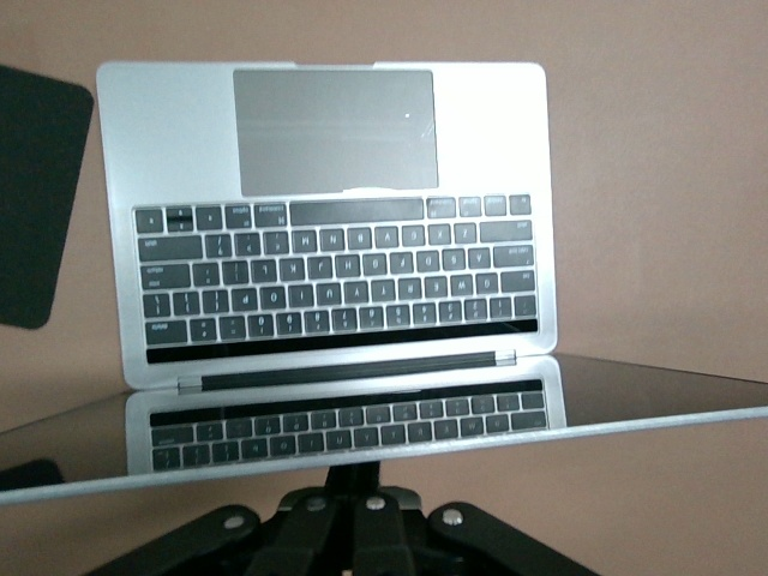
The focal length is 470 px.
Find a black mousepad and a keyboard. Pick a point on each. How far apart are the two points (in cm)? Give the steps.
Black mousepad: at (43, 111), depth: about 29.4 cm
Keyboard: at (252, 432), depth: about 23.2 cm
Difference across the image: about 24.0 cm
Depth difference = 29.4 - 23.2 = 6.2 cm
Total distance = sqrt(difference across the image^2 + depth difference^2) = sqrt(24.0^2 + 6.2^2) = 24.8 cm
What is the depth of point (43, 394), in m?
0.301
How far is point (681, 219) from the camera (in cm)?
36.0
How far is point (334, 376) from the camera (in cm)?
32.0
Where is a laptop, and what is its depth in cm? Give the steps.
Pixel: (331, 231)
Opposite edges: (116, 269), (552, 245)
Span in pixels = sqrt((552 - 116)^2 + (269 - 245)^2) = 437 px
Physical span: about 30.0 cm
Depth = focal length * physical span / span in pixels = 470 * 30.0 / 437 = 32.3 cm
